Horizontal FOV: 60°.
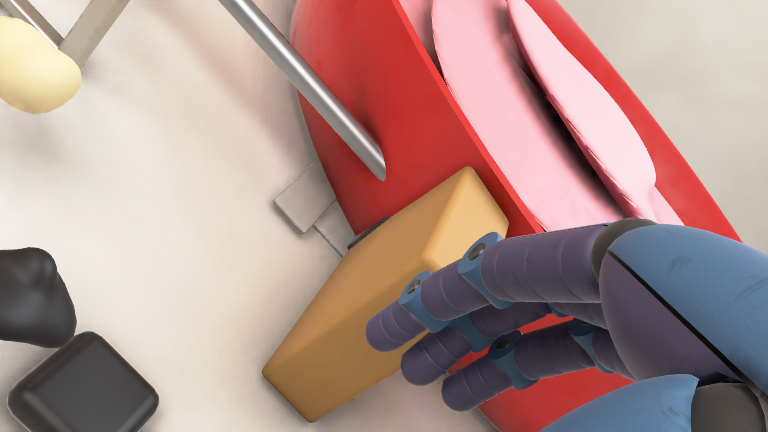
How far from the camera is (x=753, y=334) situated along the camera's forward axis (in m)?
0.084

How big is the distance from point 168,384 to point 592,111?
0.532 metres

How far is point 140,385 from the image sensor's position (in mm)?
270

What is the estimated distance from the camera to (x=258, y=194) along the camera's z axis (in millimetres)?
425

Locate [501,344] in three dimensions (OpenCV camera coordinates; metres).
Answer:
(0.039, 0.042, 0.219)

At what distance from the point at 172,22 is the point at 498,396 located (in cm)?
34.1

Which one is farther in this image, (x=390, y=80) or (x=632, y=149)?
(x=632, y=149)

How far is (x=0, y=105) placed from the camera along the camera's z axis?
31.9 centimetres

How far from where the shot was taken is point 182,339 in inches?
12.52

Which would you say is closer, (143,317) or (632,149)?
(143,317)

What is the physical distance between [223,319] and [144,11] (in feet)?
0.764

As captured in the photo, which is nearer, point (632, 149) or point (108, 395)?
point (108, 395)

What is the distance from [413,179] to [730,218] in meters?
1.883

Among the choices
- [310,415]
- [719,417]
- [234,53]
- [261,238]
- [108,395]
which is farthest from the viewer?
[234,53]

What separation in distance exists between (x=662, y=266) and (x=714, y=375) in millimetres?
23

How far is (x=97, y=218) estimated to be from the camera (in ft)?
1.058

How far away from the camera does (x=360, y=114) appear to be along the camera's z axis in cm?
44.3

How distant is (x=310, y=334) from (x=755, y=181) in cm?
196.5

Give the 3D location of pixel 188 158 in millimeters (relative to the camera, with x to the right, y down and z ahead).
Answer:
(-117, -34, 396)

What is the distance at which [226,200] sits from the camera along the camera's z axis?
39.9cm

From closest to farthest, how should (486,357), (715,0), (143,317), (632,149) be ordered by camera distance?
(486,357) < (143,317) < (632,149) < (715,0)

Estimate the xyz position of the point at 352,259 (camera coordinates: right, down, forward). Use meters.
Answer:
(-0.019, 0.027, 0.410)

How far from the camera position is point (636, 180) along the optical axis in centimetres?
68.4
